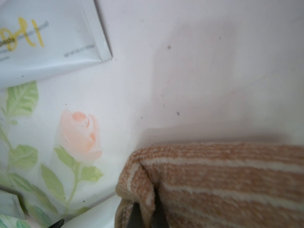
Report the depth value at point (15, 178). (in cm)
15.8

How far back from the lens is point (83, 125) in cm?
10.5

between point (211, 18) and point (181, 138) which is further from camera
point (181, 138)

Would point (121, 187) be farther from the viewpoint than point (112, 183)? Return a boolean.
false

Could you estimate how far point (75, 64) is from the camera in cm?
8.6

Now find how far point (112, 183) is from point (121, 187). (in cm)
4.4

